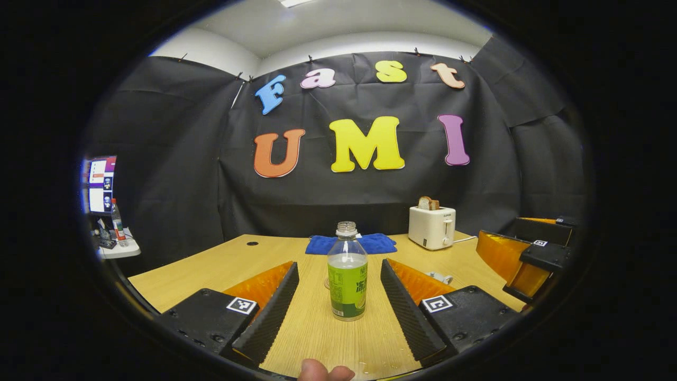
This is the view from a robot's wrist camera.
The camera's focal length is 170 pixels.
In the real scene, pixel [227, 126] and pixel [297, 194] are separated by 761 mm, point to point.
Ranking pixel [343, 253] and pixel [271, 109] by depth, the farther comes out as pixel [271, 109].
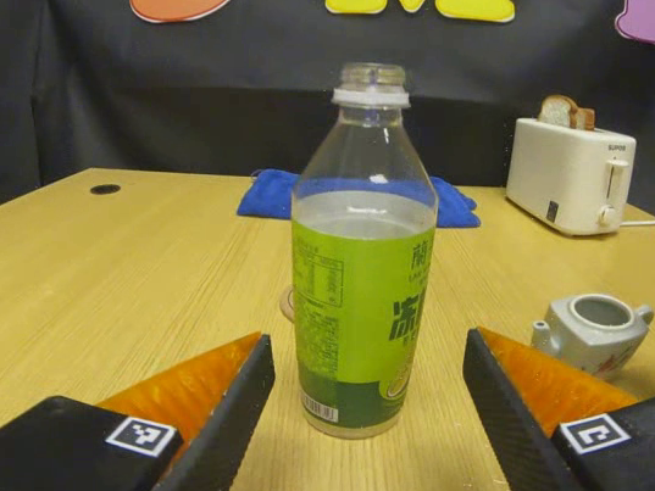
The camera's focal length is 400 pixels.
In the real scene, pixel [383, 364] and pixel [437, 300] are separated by 173 mm, point to point.
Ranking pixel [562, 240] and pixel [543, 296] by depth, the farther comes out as pixel [562, 240].
